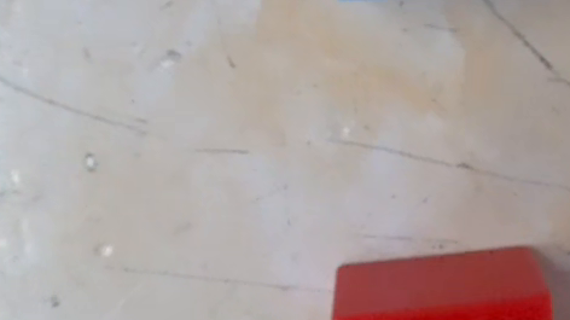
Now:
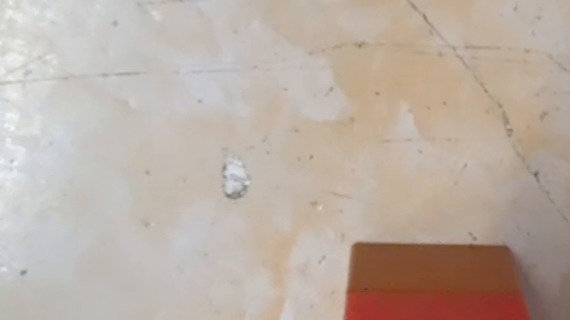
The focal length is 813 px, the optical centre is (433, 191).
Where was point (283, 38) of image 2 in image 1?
out of view
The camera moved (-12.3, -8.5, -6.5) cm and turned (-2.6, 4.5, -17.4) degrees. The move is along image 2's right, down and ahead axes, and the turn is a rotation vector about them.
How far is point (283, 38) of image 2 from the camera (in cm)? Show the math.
Same point in image 1: out of view, so can't triangulate
Depth by eye ≈ 14.9 cm
